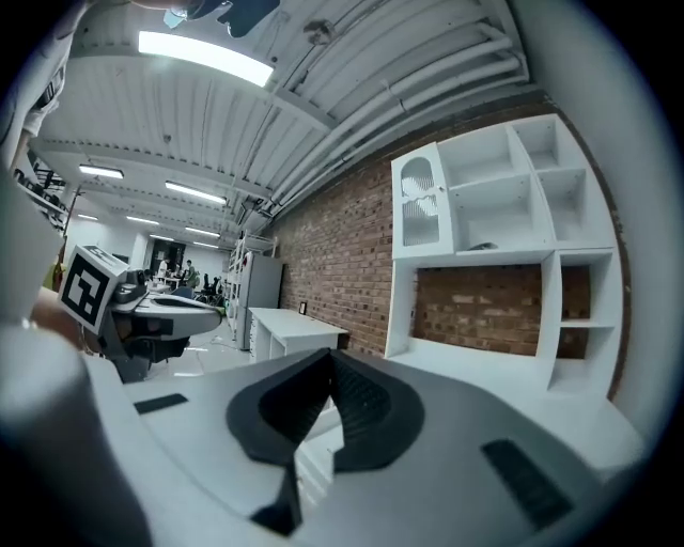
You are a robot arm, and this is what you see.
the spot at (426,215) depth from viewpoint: 697 mm
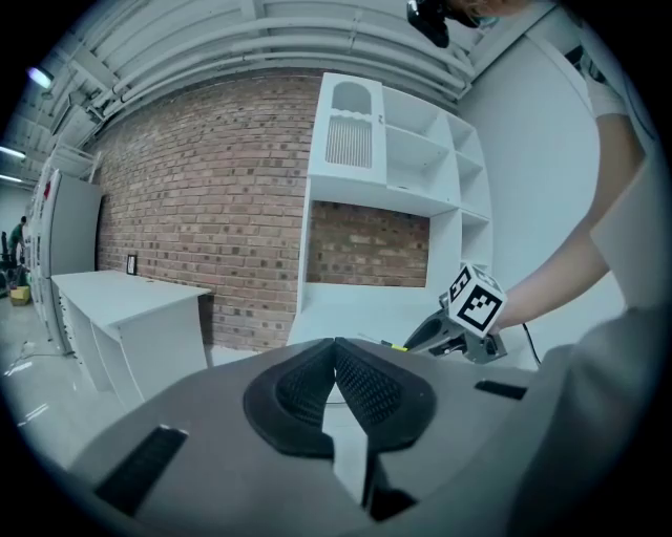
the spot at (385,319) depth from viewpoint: 586 mm
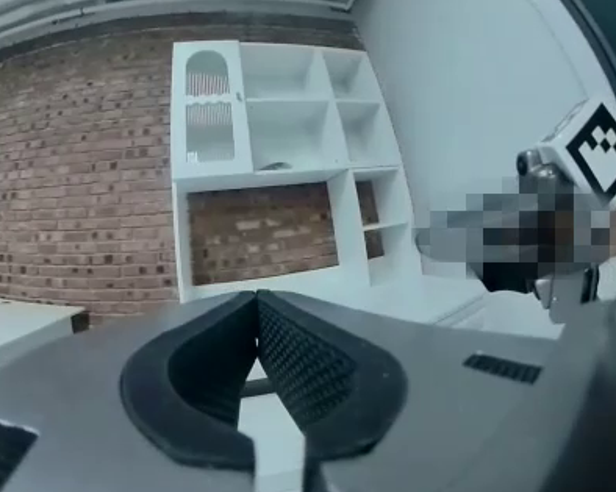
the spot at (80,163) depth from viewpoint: 792 mm
